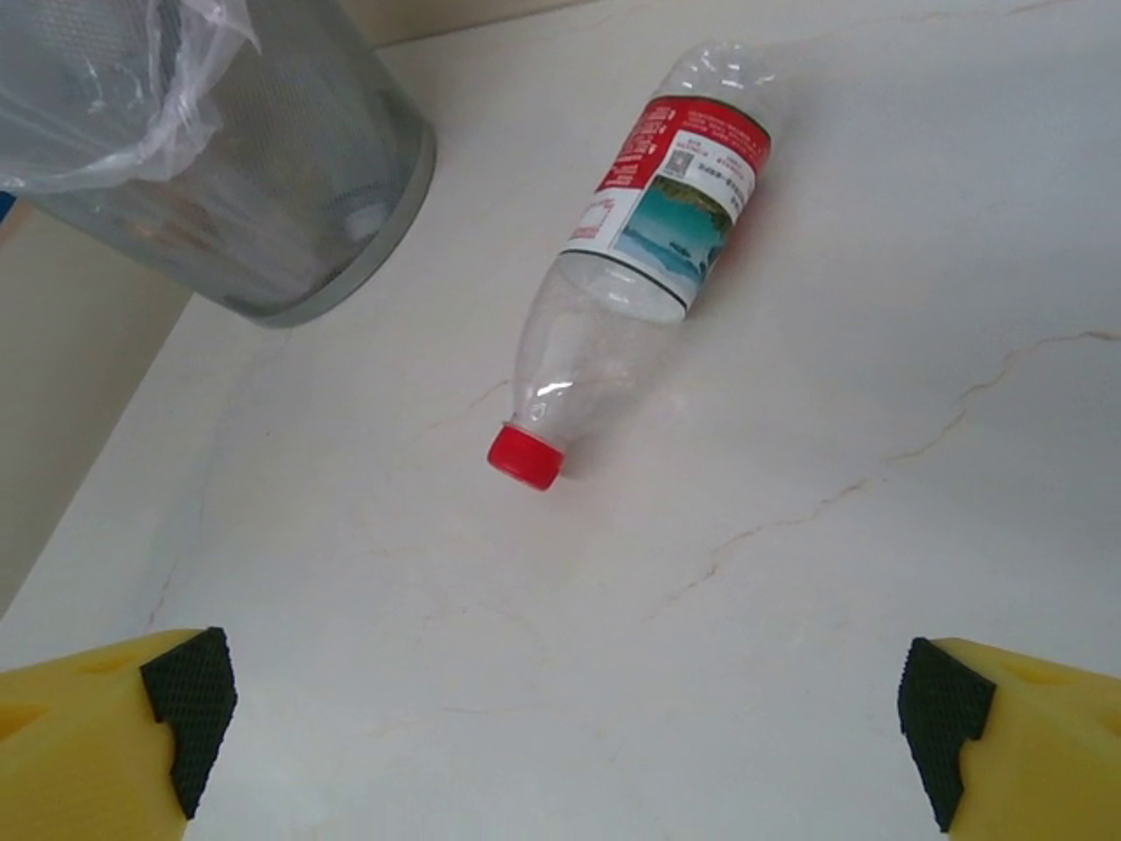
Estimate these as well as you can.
The distance from the camera to the bottle is 29.4 centimeters.
Edge to edge, the bottle spans 6.3 centimeters.
From where the picture was taken, the red cap is about 29.6 centimeters away.
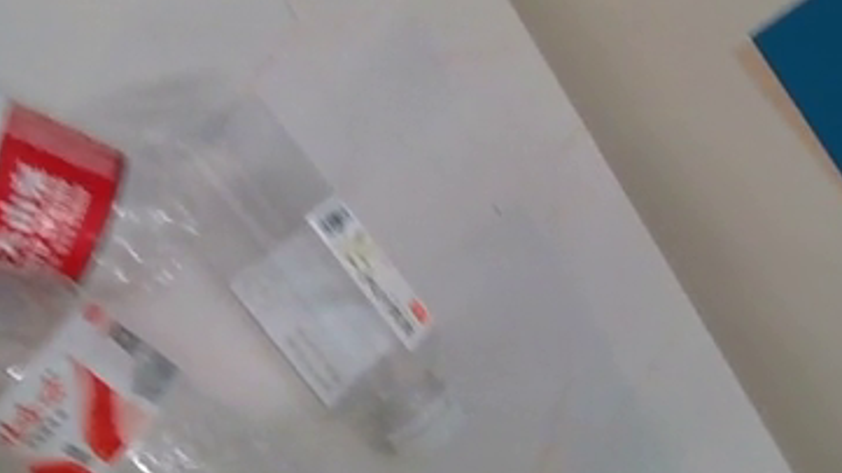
The distance from the camera to the white label at pixel (92, 387) is 33.1 centimeters.
Edge to edge, the white label at pixel (92, 387) spans 5.9 centimeters.
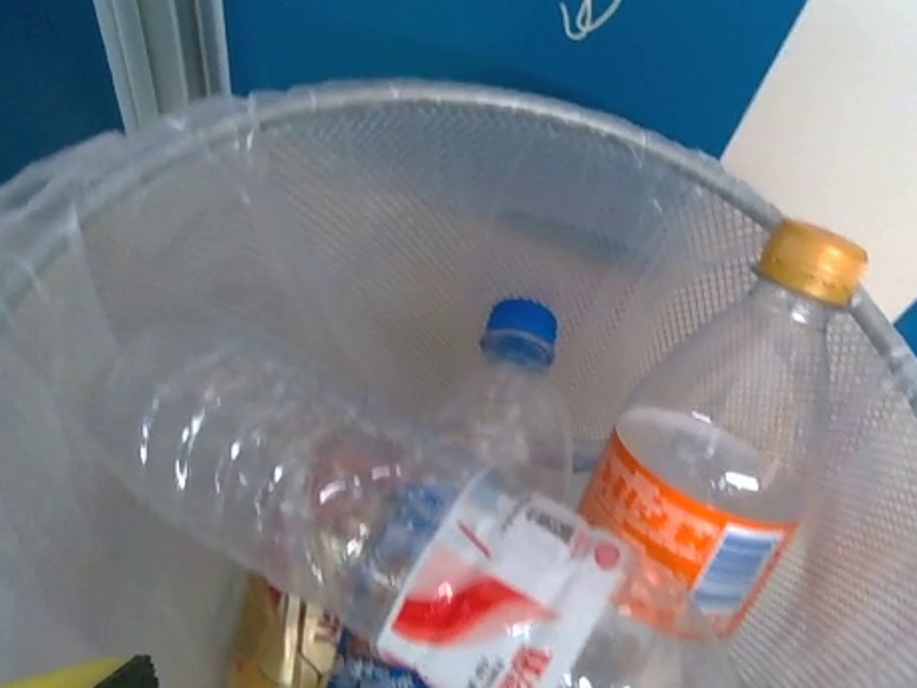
The distance from the camera to the bottle at pixel (700, 477) is 24.7 centimeters.
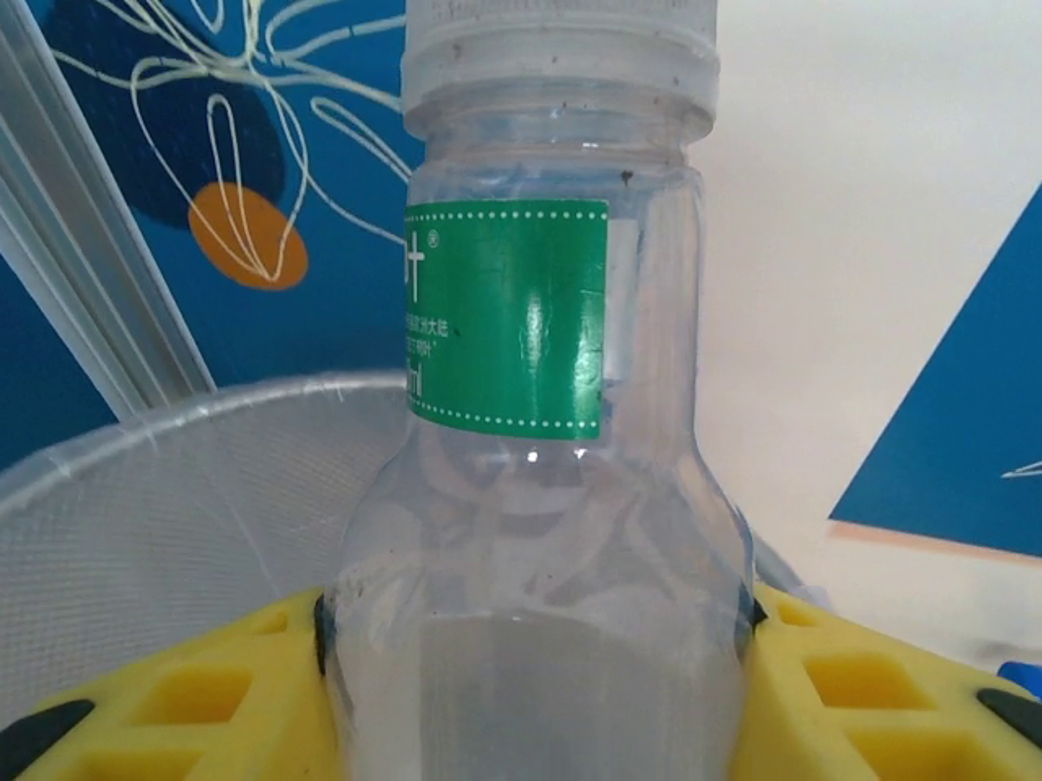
The distance from the camera to the green label is 7.1 centimeters.
